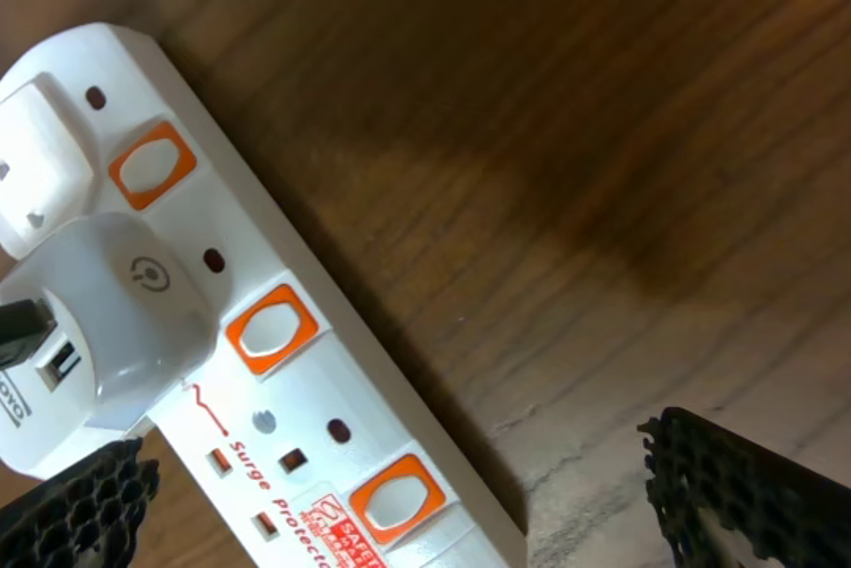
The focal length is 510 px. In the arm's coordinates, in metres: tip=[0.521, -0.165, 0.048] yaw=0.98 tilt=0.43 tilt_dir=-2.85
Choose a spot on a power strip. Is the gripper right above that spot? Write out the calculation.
Power strip: pixel (334, 474)
Spot straight below the gripper: (439, 377)
Gap right in the picture ≈ -0.021 m
Gap up in the picture ≈ -0.020 m
Picture right, in the arm's axes = (cos(yaw), sin(yaw)) = (cos(0.98), sin(0.98)) = (0.557, 0.830)
Picture up, in the arm's axes = (-sin(yaw), cos(yaw)) = (-0.830, 0.557)
Move = gap right * picture right + gap up * picture up = -0.021 * (0.557, 0.830) + (-0.020) * (-0.830, 0.557) = (0.005, -0.029) m
Target = tip + move = (0.521, -0.165) + (0.005, -0.029) = (0.526, -0.194) m
Distance to move = sqrt(0.005^2 + (-0.029)^2) = 0.029 m
Lined up (within 0.02 m)? 0.029 >= 0.02, so no
